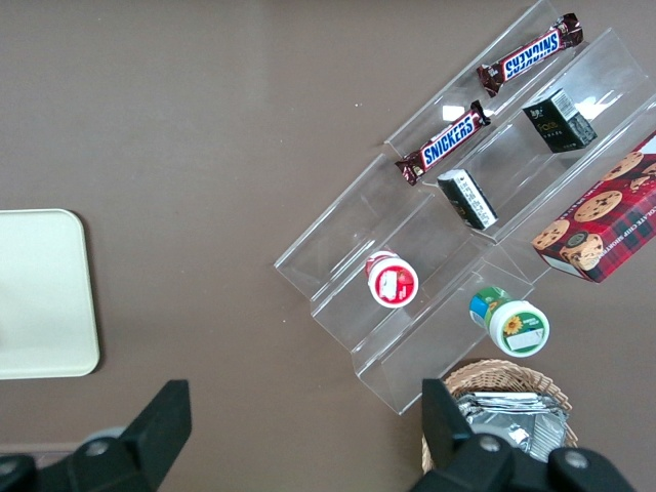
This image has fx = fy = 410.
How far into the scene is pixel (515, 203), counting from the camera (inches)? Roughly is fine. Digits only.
23
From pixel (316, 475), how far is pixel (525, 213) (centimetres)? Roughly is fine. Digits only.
51
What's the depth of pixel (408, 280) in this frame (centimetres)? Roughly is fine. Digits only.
42
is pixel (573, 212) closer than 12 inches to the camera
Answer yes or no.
No.
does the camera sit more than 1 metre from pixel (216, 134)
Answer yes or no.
No.
